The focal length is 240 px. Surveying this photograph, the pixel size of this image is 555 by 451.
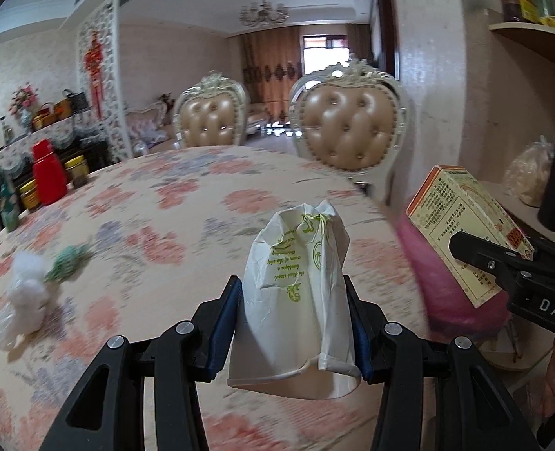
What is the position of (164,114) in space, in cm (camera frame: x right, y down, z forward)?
(-176.0, -168.3, 313.3)

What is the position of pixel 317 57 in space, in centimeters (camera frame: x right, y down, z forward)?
(82.9, -367.9, 432.1)

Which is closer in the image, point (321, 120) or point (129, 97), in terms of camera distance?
point (321, 120)

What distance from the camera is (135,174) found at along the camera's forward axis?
2.261ft

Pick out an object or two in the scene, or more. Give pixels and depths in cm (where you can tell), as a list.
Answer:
- table (163, 207): 44.6 cm
- crumpled white paper cup (301, 290): 9.3 cm
- yellow medicine box (464, 223): 12.5 cm
- white cotton ball (28, 282)
- pink bin (448, 290): 21.7 cm
- small green scrap (67, 264)

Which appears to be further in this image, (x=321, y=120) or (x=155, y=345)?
(x=321, y=120)

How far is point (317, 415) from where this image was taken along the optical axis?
0.428 feet

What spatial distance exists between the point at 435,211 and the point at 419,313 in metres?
0.109

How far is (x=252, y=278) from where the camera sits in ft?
0.337

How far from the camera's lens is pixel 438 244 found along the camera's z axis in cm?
14.7

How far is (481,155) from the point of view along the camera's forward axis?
14.70 inches

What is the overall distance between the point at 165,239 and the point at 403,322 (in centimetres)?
33.3

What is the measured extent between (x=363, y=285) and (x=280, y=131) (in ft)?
17.108

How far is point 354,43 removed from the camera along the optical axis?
3747 mm

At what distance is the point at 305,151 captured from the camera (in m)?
1.063

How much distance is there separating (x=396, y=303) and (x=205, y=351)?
0.202m

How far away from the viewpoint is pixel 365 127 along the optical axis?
2.940 feet

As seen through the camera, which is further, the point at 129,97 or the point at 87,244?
the point at 129,97
